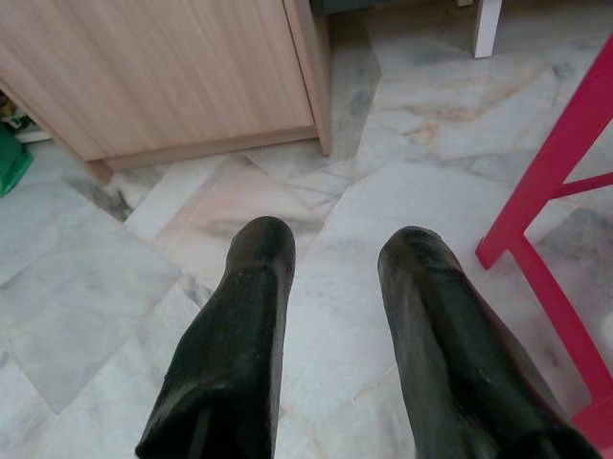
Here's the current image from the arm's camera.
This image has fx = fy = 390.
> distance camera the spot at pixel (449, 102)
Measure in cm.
87 cm
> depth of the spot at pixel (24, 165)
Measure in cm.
105 cm
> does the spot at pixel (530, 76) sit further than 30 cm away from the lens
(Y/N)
Y
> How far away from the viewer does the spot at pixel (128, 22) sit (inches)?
24 in
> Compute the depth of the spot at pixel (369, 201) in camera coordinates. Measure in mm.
766 mm
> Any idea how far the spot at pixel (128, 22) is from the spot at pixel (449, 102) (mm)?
657 mm
